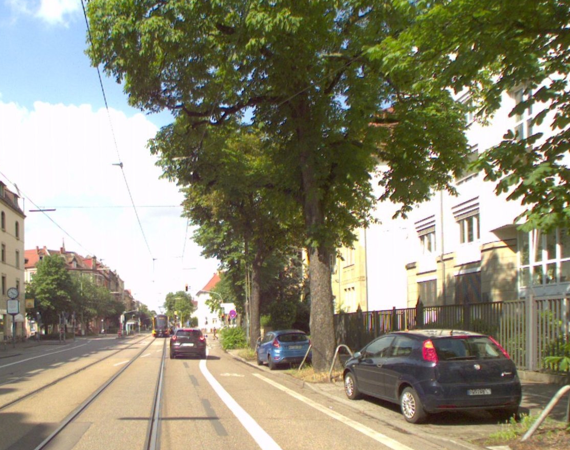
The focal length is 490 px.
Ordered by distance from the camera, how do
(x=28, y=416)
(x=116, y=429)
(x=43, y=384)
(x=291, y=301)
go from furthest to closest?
(x=291, y=301), (x=43, y=384), (x=28, y=416), (x=116, y=429)

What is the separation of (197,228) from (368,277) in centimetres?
1356

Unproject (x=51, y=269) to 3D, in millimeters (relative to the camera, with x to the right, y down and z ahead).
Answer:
(-35956, 6025, 71158)

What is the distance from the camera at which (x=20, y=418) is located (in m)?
7.20

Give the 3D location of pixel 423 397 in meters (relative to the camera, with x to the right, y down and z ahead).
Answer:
(2.12, 2.70, 8.24)

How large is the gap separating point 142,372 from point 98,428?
9.75 m

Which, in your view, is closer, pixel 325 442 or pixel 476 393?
pixel 325 442

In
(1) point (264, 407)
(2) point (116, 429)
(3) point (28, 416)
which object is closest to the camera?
(2) point (116, 429)

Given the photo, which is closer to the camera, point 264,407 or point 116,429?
point 116,429

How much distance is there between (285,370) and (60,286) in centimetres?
6384

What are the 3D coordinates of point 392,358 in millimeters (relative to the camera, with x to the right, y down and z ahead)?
(1824, 2356, 9226)

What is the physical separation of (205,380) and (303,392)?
3046 mm

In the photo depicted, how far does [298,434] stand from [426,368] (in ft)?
8.21

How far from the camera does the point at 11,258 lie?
50058 mm

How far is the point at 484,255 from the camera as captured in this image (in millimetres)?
25990

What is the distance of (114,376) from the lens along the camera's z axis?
14202 millimetres

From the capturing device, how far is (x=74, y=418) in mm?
7462

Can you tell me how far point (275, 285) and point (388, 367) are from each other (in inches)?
1261

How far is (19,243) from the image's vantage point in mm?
53346

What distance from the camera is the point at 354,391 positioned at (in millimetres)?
10710

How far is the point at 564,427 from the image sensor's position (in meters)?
6.86

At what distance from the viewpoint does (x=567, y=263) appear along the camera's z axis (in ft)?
79.1

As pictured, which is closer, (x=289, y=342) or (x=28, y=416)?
(x=28, y=416)
